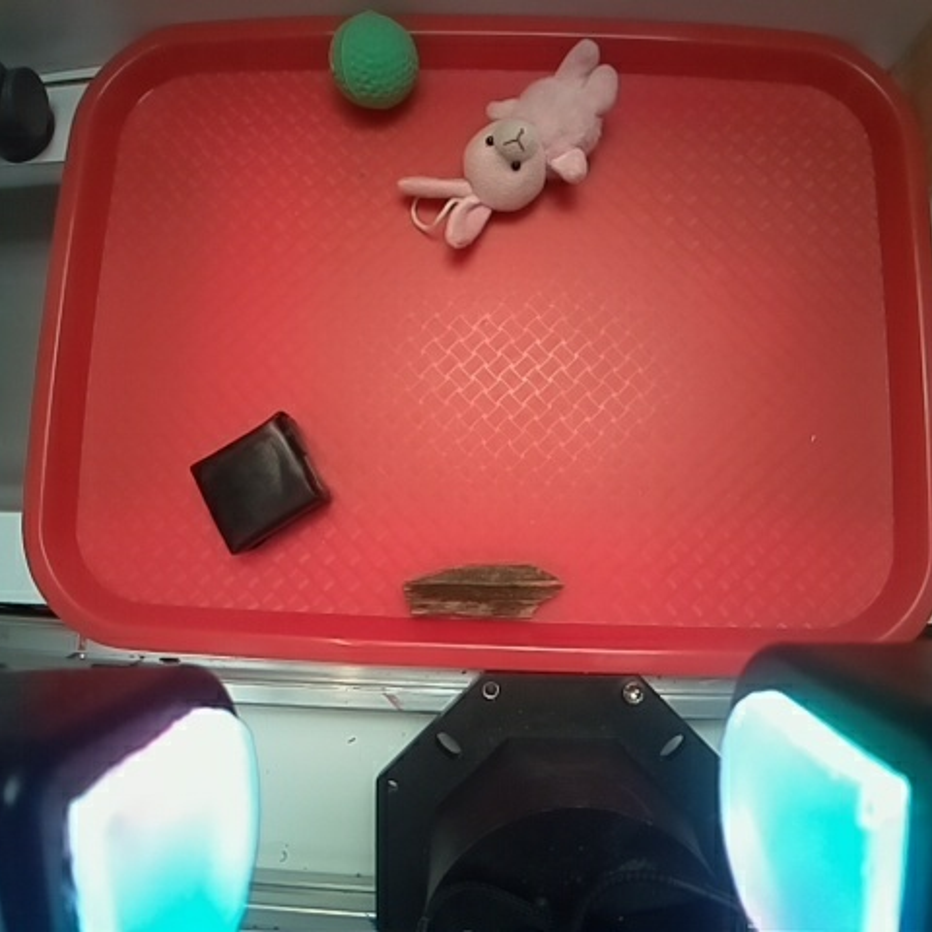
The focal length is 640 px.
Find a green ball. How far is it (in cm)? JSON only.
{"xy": [373, 57], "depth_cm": 29.2}
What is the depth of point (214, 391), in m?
0.30
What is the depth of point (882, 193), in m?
0.30
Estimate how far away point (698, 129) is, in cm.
30.7
